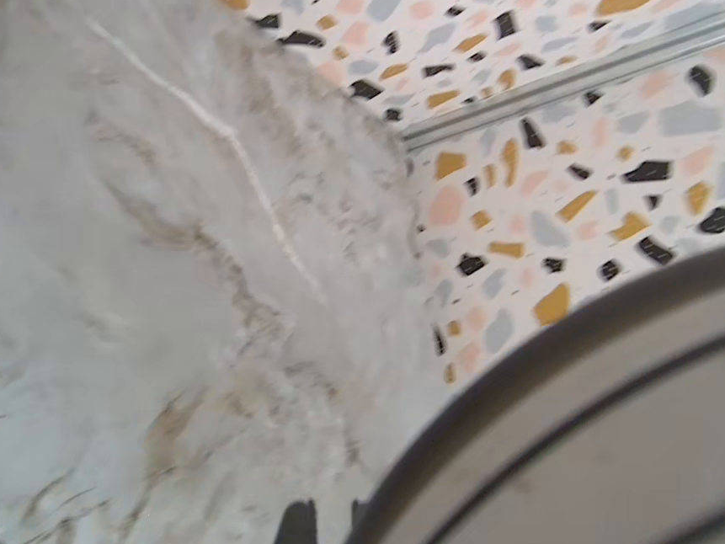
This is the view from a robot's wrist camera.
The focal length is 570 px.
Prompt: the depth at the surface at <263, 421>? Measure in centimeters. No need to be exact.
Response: 44 centimeters

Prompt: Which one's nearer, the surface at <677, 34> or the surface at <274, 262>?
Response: the surface at <274, 262>

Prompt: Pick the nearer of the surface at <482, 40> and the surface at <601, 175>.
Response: the surface at <482, 40>

